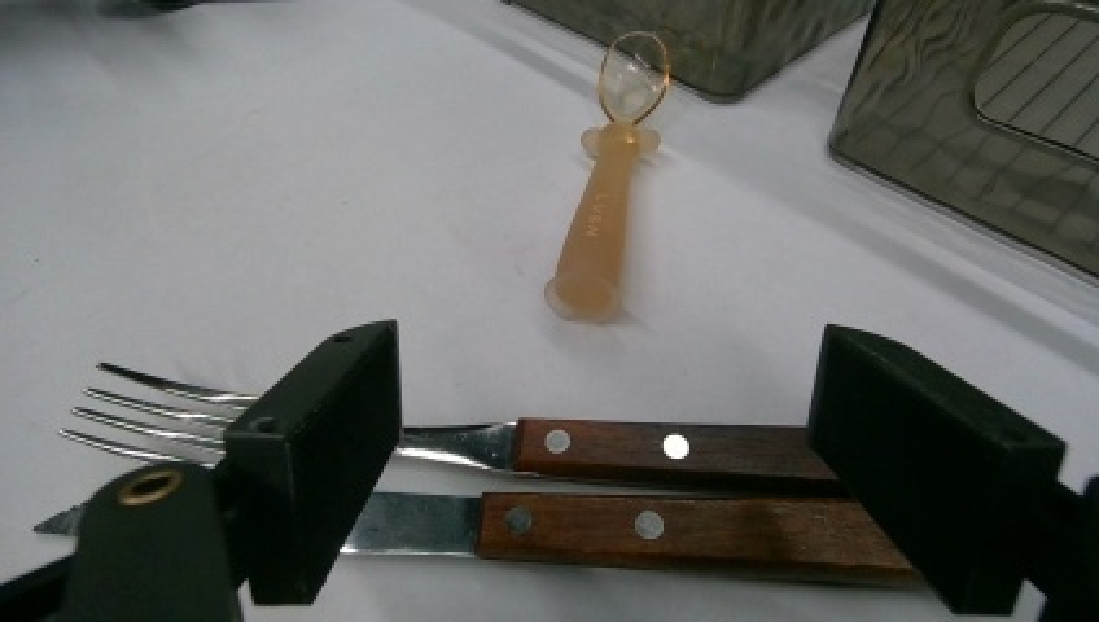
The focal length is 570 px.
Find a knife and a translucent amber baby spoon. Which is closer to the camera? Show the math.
Knife: pixel (791, 537), depth ≈ 11.2 cm
Translucent amber baby spoon: pixel (581, 291), depth ≈ 15.6 cm
Depths: 11.2 < 15.6
Closer to the camera: knife
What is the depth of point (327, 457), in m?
0.069
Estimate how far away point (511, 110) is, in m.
0.225
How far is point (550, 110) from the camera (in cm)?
22.3
